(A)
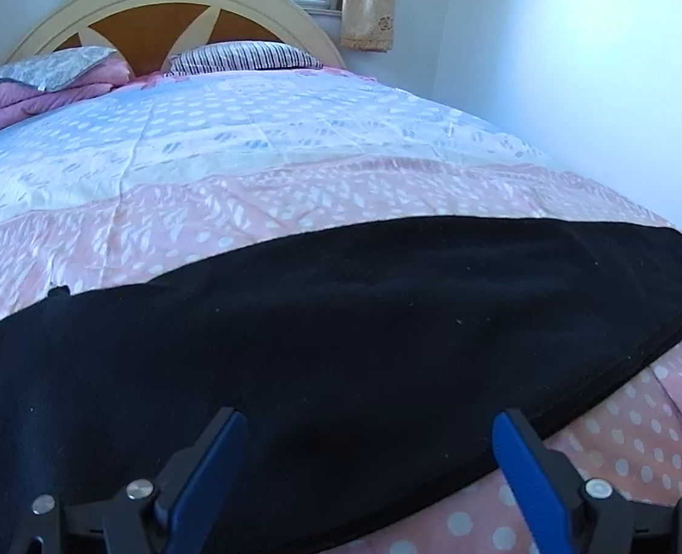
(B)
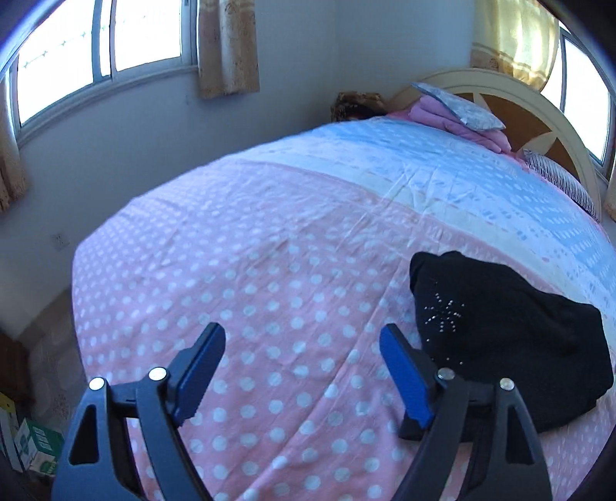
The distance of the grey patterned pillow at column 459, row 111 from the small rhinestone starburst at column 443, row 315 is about 120.2 centimeters.
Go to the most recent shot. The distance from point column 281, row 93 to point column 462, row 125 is 106.1 centimeters.
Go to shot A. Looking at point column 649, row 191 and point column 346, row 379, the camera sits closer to point column 346, row 379.
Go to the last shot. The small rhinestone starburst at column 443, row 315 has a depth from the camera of 13.1 centimeters.
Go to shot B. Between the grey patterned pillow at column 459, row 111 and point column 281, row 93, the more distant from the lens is point column 281, row 93.
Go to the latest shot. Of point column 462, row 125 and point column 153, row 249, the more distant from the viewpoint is point column 462, row 125.
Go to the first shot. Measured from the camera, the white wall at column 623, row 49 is 95.9 centimeters away.
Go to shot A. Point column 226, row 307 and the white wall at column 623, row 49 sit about 169.5 centimeters from each other.
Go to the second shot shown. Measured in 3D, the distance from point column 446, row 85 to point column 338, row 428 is 182.3 centimeters.
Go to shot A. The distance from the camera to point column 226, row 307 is 17.1 centimeters.
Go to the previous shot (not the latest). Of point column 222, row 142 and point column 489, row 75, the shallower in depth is point column 222, row 142.
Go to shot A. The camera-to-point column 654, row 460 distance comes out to 12.7 centimeters.
